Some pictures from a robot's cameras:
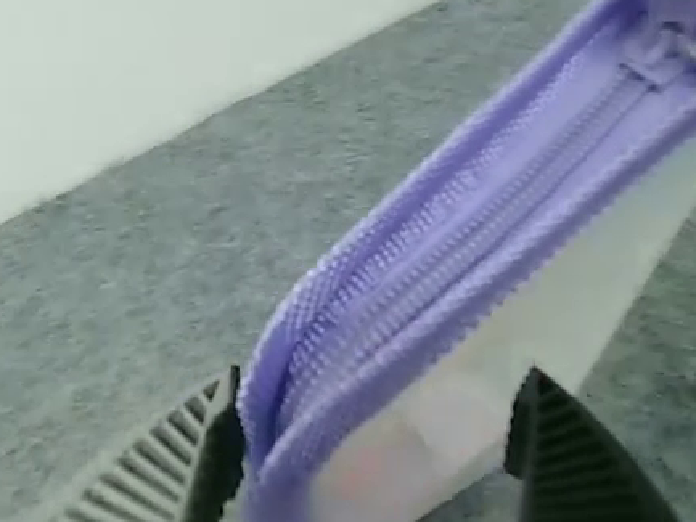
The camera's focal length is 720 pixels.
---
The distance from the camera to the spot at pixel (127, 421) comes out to 32.6 cm.
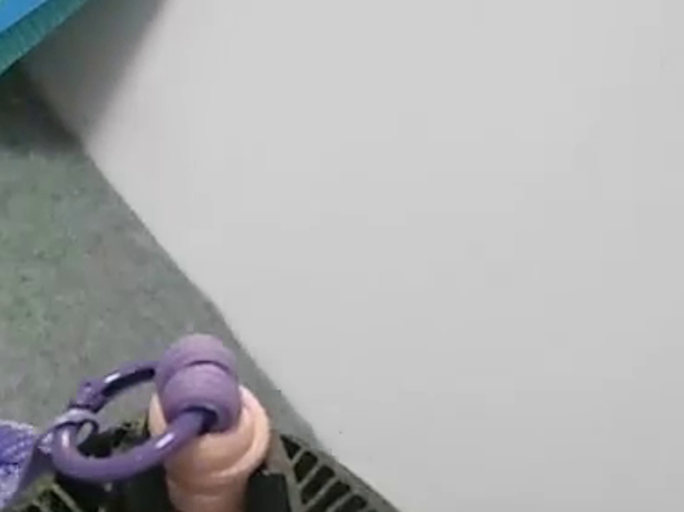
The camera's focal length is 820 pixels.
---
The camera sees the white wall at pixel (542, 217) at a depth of 44.7 cm.
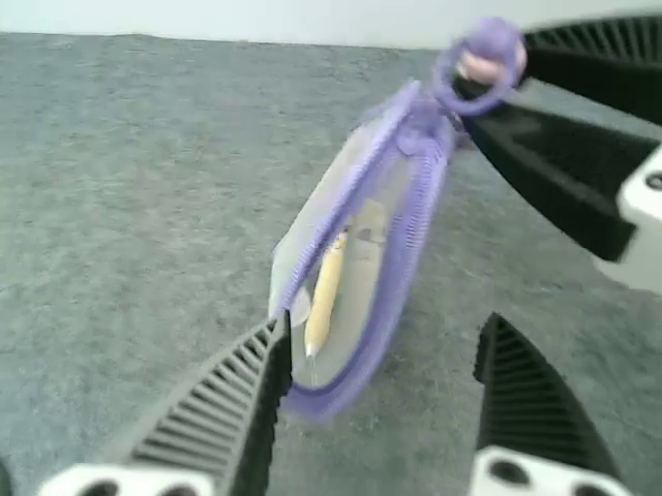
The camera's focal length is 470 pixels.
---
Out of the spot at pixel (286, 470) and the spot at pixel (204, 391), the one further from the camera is the spot at pixel (286, 470).
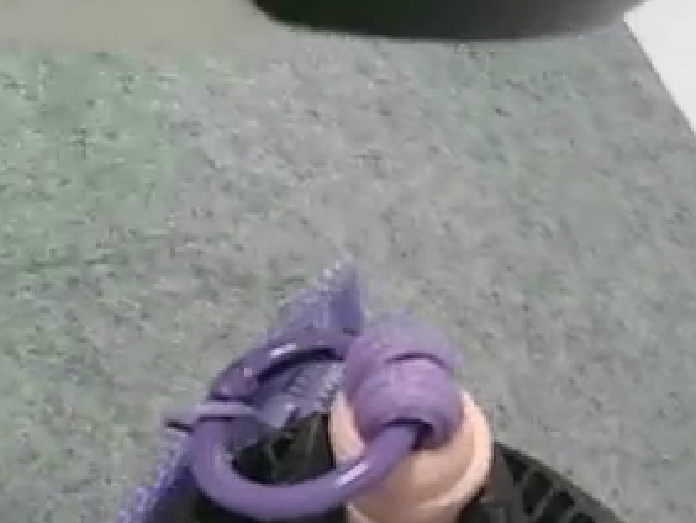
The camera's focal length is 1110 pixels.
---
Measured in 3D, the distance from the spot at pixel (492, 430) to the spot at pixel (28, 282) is 16.8 cm.
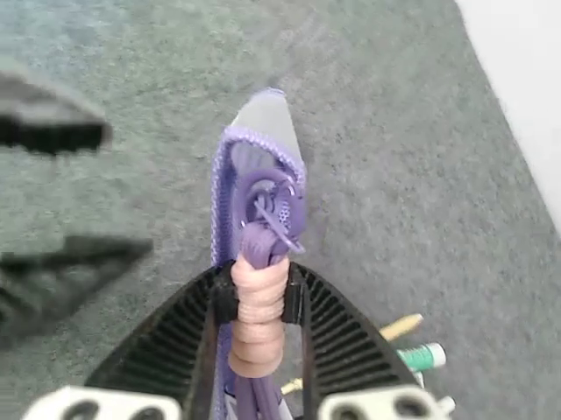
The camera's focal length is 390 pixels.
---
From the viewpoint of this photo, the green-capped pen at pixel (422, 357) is 33.7 cm away.
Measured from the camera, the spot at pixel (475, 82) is 42.9 cm away.
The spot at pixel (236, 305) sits 11.9 cm from the camera.
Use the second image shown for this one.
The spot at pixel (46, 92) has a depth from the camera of 63.3 cm.
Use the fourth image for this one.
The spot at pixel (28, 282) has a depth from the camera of 37.3 cm.
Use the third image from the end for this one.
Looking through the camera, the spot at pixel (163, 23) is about 46.7 cm away.
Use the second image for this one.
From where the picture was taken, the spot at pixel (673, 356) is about 42.1 cm away.
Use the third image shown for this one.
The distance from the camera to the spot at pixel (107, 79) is 43.9 cm.
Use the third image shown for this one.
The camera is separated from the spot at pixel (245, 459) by 8.6 cm.
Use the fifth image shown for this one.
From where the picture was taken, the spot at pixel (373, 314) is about 34.8 cm away.
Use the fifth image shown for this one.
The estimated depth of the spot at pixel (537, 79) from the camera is 38.7 cm.
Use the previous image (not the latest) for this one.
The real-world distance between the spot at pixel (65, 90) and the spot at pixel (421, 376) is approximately 33.8 cm.
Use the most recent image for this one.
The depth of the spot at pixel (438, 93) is 41.3 cm.
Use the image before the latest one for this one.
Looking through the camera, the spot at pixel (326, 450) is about 11.4 cm away.
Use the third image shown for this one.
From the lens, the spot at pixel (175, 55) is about 47.0 cm away.
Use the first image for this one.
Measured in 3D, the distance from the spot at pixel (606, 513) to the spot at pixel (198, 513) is 5.3 cm.
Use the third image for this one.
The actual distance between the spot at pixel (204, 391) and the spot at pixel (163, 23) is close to 47.0 cm.
